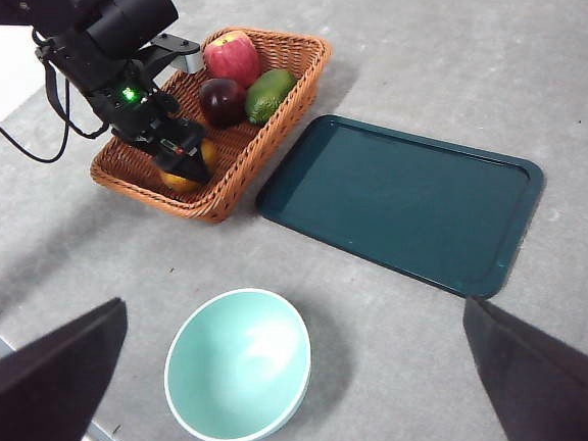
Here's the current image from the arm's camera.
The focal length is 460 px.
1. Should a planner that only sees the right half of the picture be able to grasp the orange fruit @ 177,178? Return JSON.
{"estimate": "no"}
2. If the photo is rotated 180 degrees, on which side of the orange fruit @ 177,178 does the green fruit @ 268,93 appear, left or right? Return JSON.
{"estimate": "left"}
